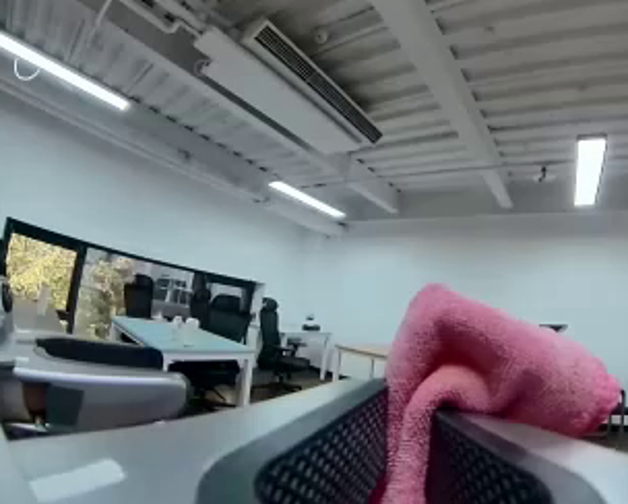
**distance from camera to pixel <397, 315> (m)?**
4.25 m

**distance from camera to pixel <438, 178> (m)?**
3.71 m

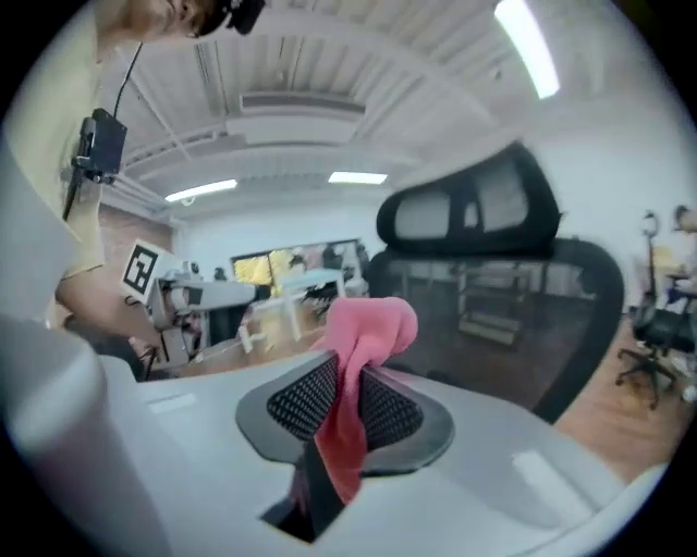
**distance from camera to pixel <255, 325> (m)?**
2.59 m

**distance from camera to pixel <240, 355> (m)?**
1.69 m

